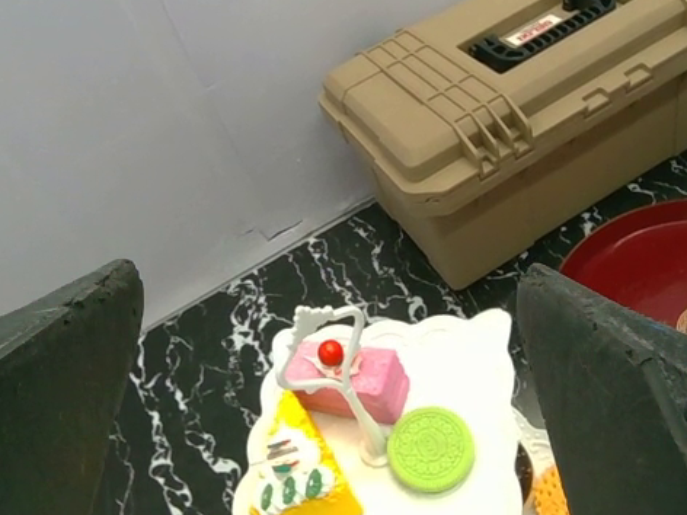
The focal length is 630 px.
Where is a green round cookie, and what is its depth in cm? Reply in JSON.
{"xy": [431, 450], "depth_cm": 31.3}
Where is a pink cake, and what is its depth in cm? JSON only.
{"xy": [373, 383], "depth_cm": 32.4}
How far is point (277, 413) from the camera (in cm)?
33.4
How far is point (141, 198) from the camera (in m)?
0.750
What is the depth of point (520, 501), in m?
0.283
